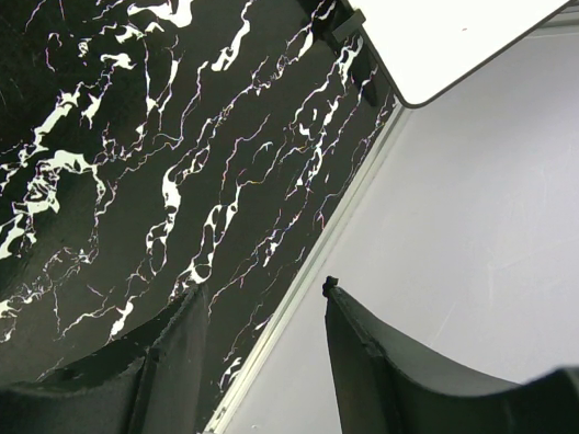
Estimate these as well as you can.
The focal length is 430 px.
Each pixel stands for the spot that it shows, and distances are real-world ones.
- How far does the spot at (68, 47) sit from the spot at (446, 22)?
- 343 millimeters
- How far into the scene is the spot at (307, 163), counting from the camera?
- 439 millimeters
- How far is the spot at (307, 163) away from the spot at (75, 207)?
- 227 millimeters
